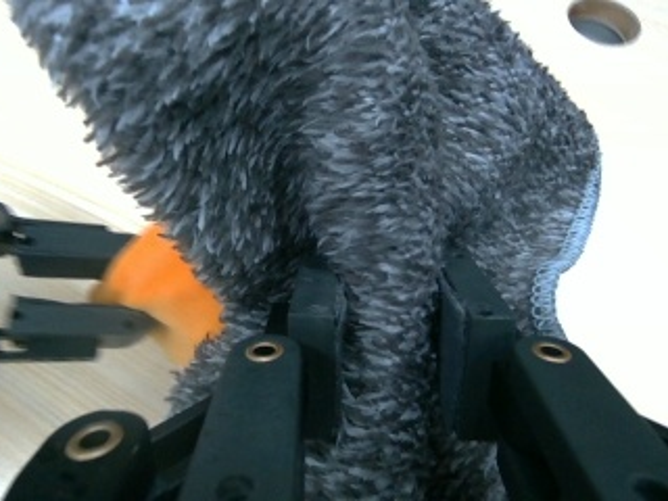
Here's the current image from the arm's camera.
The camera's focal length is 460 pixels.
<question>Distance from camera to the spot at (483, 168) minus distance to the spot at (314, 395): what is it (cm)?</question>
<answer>around 2.4cm</answer>
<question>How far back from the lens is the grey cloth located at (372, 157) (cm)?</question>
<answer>around 8.0cm</answer>
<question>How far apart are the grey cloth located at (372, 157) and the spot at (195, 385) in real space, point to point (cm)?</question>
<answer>around 5.6cm</answer>
